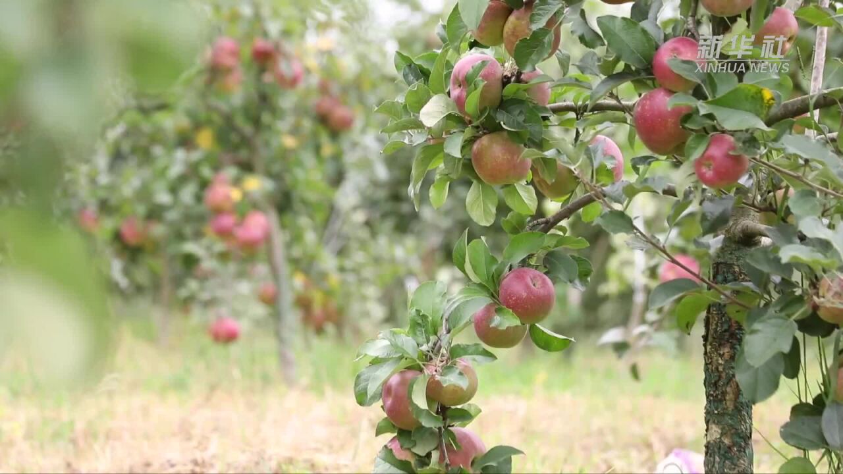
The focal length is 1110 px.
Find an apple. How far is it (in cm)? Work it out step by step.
Pixel: (660, 122)
Opposite edges: (648, 92), (672, 153)
Span in pixels = sqrt((672 - 648)^2 + (153 - 92)^2) = 66 px
Real span: about 7.3 cm
Depth = focal length * real span / span in pixels = 1110 * 7.3 / 66 = 122.8 cm
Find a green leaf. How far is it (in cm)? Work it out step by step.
Pixel: (628, 41)
Opposite edges: (599, 17), (652, 62)
Span in pixels = sqrt((652 - 599)^2 + (62 - 17)^2) = 70 px
Real span: about 7.8 cm
Depth = focal length * real span / span in pixels = 1110 * 7.8 / 70 = 123.7 cm
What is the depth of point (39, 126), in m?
0.71
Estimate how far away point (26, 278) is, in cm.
70.7
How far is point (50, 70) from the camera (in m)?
0.70
